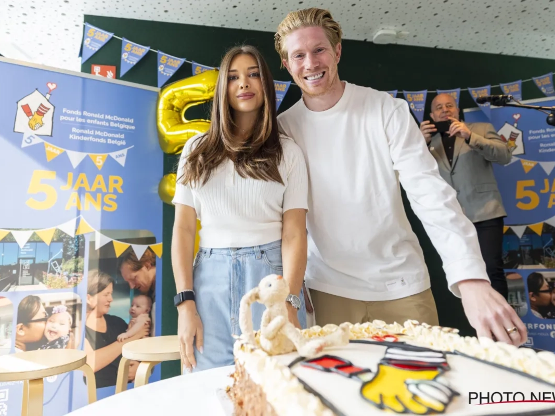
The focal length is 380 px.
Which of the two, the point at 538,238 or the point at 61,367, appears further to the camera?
the point at 538,238

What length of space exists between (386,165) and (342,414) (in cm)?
103

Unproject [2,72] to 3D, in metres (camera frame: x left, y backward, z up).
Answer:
(1.60, -2.21, 0.79)

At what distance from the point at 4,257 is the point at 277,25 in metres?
2.61

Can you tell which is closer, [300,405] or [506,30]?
[300,405]

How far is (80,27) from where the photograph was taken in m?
2.98

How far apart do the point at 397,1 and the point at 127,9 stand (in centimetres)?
204

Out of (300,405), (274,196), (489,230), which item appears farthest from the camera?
(489,230)

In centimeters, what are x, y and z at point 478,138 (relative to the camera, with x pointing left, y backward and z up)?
(-145, -269, 51)

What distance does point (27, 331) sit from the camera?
2099mm

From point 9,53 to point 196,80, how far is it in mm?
2153

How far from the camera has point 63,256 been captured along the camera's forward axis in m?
2.24

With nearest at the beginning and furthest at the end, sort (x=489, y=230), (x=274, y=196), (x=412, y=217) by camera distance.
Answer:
(x=274, y=196) < (x=489, y=230) < (x=412, y=217)

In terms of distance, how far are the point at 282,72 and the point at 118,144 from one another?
1.54 metres

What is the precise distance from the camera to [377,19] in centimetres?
315

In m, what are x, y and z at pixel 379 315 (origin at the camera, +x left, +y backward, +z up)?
(-0.35, -1.28, -0.37)

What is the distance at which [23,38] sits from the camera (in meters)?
3.14

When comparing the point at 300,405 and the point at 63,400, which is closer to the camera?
the point at 300,405

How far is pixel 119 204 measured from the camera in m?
2.42

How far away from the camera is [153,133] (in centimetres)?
258

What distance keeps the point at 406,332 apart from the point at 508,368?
27cm

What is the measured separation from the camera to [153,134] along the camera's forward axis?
2580mm

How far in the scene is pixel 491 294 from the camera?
81 cm
